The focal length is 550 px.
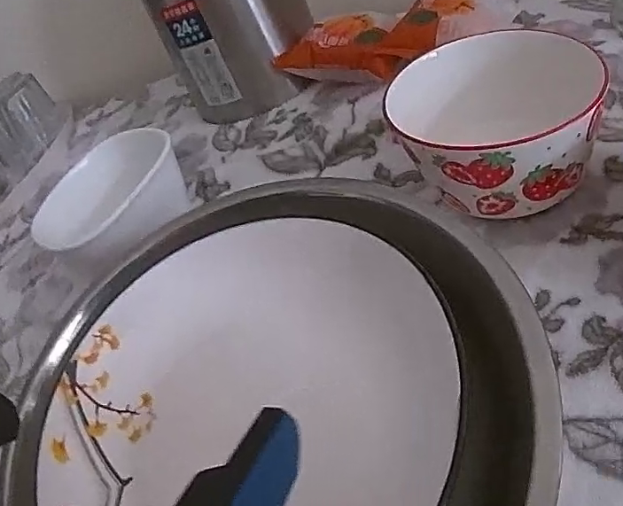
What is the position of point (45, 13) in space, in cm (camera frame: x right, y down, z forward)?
(-37.2, -30.6, 61.3)

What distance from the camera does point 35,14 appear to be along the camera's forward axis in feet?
2.02

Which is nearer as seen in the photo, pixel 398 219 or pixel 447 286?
pixel 447 286

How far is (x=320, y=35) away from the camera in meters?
0.41

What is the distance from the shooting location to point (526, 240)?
0.25 m

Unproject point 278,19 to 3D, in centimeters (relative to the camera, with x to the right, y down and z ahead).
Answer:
(-3.5, -18.7, 41.5)

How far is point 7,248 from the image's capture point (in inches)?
19.90

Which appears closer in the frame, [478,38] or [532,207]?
[532,207]

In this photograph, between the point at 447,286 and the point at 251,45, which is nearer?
the point at 447,286

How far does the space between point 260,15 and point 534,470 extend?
1.263 ft

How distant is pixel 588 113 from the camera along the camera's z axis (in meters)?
0.21

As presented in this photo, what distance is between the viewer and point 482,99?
0.30m

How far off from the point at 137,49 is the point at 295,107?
313 mm

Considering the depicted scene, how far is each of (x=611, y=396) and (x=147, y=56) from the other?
2.071ft

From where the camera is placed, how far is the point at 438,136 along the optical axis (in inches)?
11.83

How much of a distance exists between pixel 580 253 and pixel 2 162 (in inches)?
23.77

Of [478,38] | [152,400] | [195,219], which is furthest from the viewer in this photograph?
[478,38]

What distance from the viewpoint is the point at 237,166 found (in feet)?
1.30

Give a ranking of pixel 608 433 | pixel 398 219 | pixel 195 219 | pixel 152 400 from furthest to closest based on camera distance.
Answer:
pixel 195 219 > pixel 152 400 > pixel 398 219 > pixel 608 433

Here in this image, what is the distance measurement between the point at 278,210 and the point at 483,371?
125 millimetres

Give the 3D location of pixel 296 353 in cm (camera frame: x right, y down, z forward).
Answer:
(-0.7, 4.1, 22.3)

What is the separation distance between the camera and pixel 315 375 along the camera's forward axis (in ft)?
0.70

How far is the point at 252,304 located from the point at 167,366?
49 millimetres
